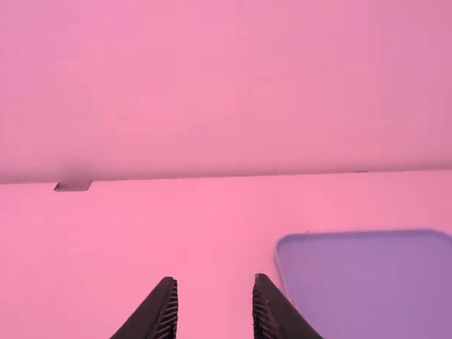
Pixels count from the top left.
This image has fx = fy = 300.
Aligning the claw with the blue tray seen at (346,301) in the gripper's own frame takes 0.161 meters to the right and 0.211 meters down.
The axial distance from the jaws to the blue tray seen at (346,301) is 0.187 meters.
